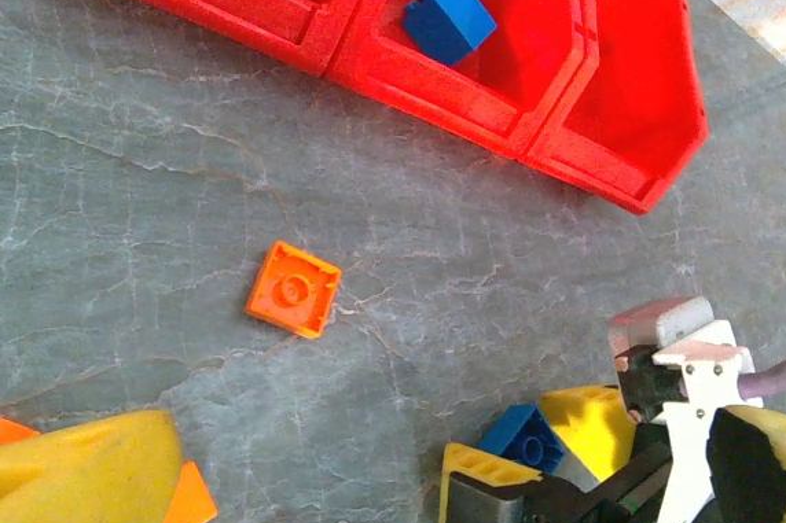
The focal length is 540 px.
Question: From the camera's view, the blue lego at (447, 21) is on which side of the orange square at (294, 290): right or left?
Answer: right

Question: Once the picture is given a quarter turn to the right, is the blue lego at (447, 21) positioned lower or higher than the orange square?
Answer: lower

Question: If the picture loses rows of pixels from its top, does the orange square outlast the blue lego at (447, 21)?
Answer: yes

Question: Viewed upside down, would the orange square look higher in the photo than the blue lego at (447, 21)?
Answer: yes

